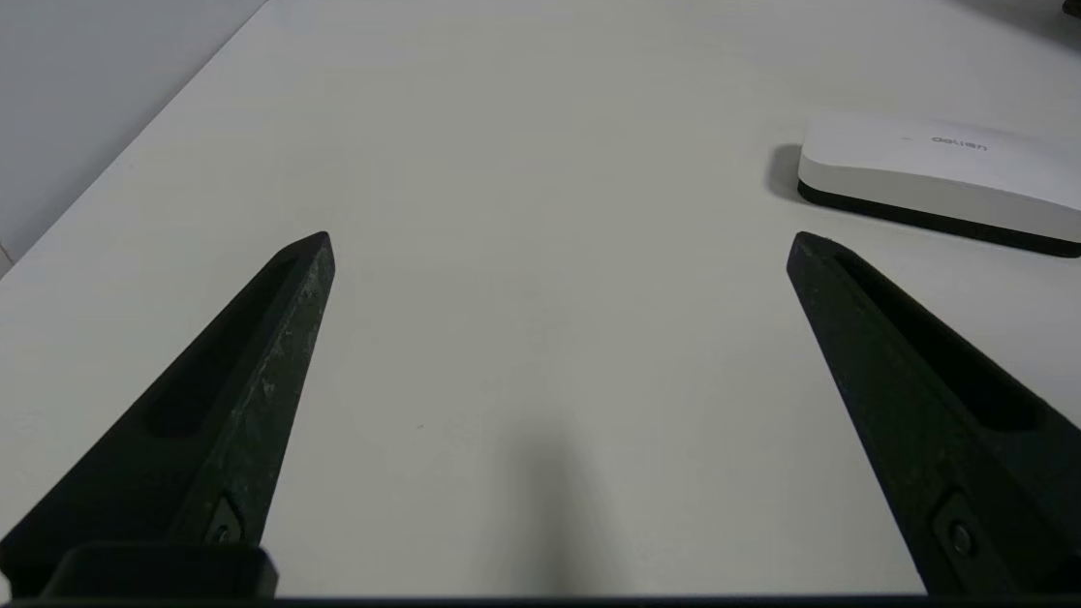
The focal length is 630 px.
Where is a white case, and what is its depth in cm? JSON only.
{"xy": [945, 182], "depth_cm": 26.9}
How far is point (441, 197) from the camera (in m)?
0.33
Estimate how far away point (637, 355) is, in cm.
23.9
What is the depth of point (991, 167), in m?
0.27
